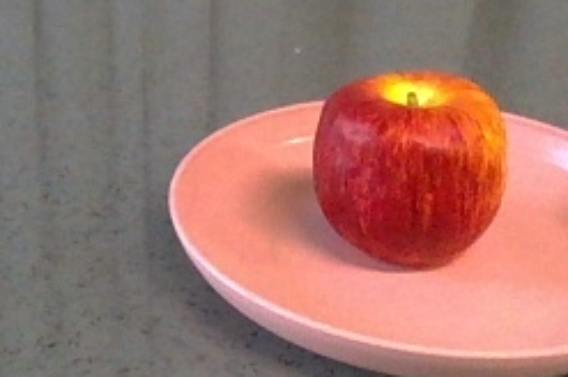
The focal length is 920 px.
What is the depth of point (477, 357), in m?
0.265
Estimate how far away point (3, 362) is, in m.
0.302
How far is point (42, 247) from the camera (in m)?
0.368
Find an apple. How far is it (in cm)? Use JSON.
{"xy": [410, 141], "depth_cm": 30.9}
